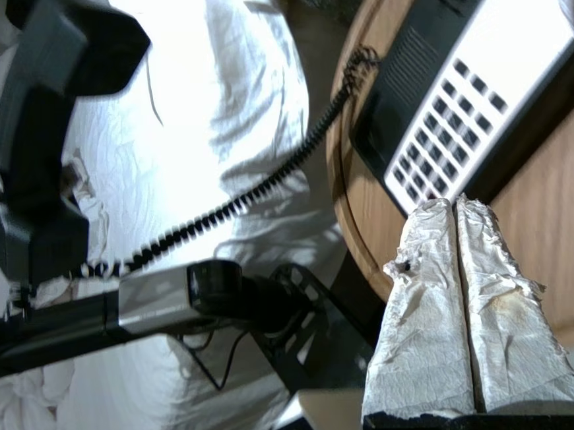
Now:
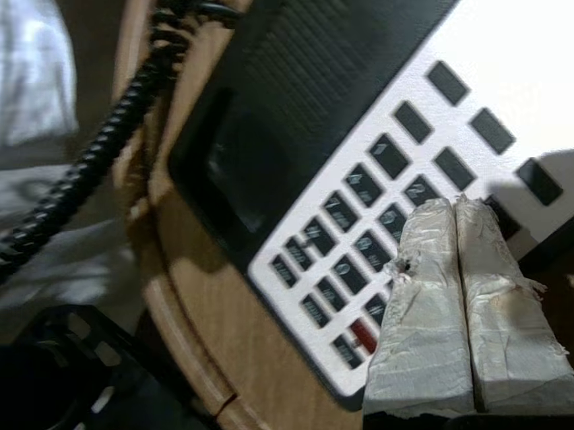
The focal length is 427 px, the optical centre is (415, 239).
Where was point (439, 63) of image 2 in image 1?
[457, 59]
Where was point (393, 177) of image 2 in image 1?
[441, 114]
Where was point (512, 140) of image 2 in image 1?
[484, 83]
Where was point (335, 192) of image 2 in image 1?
[418, 128]
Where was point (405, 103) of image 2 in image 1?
[444, 79]
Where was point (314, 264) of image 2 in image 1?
[411, 167]
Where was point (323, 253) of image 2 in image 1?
[415, 160]
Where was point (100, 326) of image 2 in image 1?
[308, 277]
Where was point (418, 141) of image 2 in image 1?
[450, 95]
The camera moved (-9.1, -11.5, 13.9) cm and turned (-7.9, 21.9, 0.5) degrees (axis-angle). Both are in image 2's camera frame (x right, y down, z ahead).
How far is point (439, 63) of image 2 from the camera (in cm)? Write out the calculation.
Same point in image 1: (457, 59)
Lens distortion: small
With the camera's turn undone = (457, 59) rotated by (7.9, -21.9, -0.5) degrees = (285, -24)
Shift in x = 285 - 439 = -154 px
Pixels from centre = 285 - 415 = -130 px
Depth = (focal length * move right - pixels from centre * move ahead) / shift = (427 * (-9.1) - (-130) * 13.9) / (-154) = (-3885.7 - (-1807)) / (-154) = -2078.7 / (-154) = 13.5 cm
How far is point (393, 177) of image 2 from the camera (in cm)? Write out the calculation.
Same point in image 1: (441, 114)
Lens distortion: small
With the camera's turn undone = (441, 114) rotated by (7.9, -21.9, -0.5) degrees = (268, 38)
Shift in y = 38 - 177 = -139 px
Pixels from centre = 38 - 239 = -201 px
Depth = (focal length * move down - pixels from centre * move ahead) / shift = (427 * (-11.5) - (-201) * 13.9) / (-139) = (-4910.5 - (-2793.9)) / (-139) = -2116.6 / (-139) = 15.2 cm
